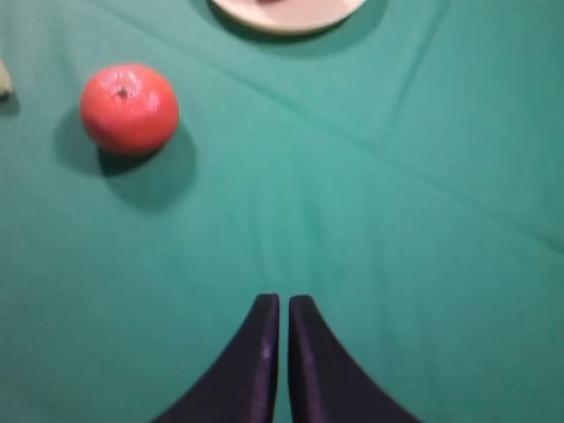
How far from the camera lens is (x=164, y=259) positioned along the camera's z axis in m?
0.316

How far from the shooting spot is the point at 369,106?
1.187 ft

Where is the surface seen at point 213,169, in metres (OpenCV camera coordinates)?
(-0.037, -0.036, 0.333)

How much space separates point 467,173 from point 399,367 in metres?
0.136

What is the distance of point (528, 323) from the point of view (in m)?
0.335

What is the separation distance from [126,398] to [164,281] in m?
0.067

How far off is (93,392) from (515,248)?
270 millimetres

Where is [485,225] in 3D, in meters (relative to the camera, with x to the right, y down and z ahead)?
(0.137, -0.001, 0.348)

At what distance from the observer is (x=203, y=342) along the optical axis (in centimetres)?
30.7

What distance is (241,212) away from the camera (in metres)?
0.328

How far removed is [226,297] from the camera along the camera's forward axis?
12.36 inches

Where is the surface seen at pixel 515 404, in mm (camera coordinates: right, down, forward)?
(144, 106, 321)

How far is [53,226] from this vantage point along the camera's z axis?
313 millimetres

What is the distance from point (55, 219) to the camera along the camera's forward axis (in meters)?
0.314

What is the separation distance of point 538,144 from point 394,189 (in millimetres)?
113

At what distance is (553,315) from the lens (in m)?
0.339

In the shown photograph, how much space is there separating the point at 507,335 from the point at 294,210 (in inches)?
5.95

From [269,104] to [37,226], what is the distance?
0.527 ft
